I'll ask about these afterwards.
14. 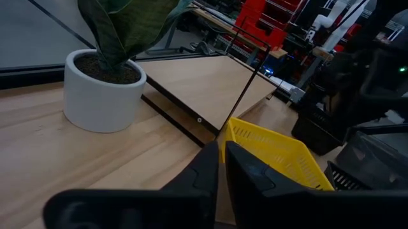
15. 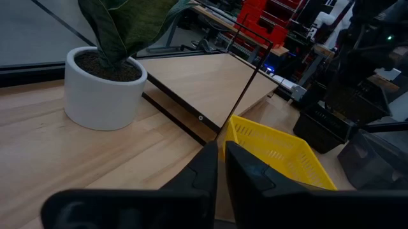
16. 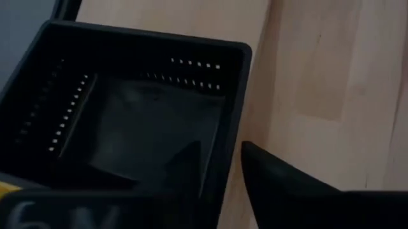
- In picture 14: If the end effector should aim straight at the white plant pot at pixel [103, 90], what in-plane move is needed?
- Left 12.7 centimeters, up 0.4 centimeters
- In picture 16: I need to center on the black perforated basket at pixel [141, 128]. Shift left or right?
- Left
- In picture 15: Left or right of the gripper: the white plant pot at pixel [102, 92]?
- Left
